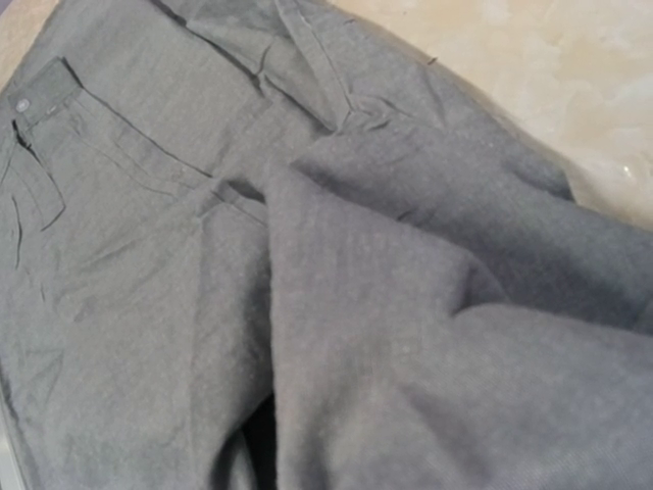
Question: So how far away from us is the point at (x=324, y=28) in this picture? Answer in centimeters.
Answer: 24.8 centimeters

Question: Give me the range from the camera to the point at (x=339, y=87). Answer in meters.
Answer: 0.226 meters

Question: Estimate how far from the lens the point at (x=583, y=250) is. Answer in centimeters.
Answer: 15.5 centimeters

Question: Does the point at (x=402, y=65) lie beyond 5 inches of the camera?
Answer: yes

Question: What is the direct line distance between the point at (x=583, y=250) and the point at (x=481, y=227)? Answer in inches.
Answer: 1.3 inches

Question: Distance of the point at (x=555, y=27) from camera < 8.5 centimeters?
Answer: no

